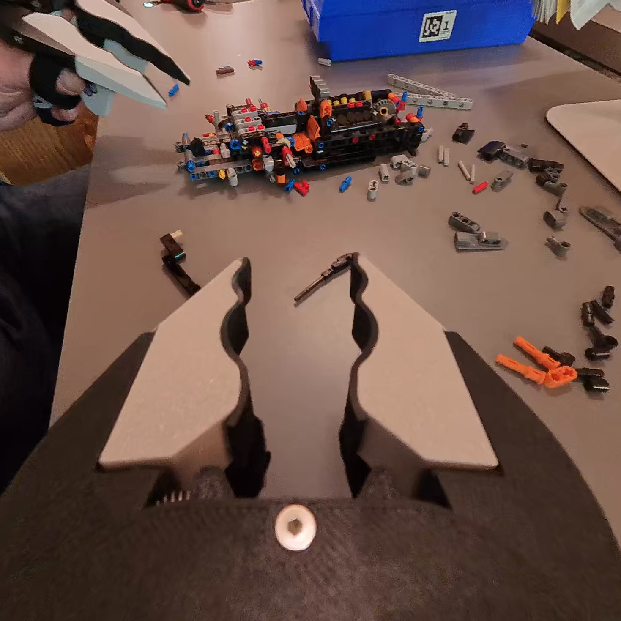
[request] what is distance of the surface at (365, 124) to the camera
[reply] 11.7 inches
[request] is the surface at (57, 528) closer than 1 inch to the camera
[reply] No
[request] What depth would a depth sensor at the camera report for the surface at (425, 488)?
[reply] 2.7 inches
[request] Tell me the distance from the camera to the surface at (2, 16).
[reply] 8.6 inches
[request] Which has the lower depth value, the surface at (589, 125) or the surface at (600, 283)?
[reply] The surface at (600, 283)
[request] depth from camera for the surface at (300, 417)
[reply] 7.4 inches
